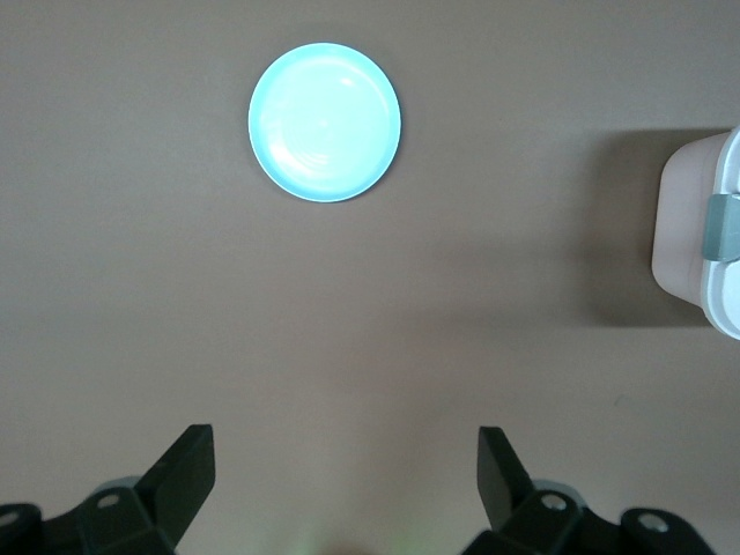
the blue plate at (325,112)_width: 18.6 centimetres.
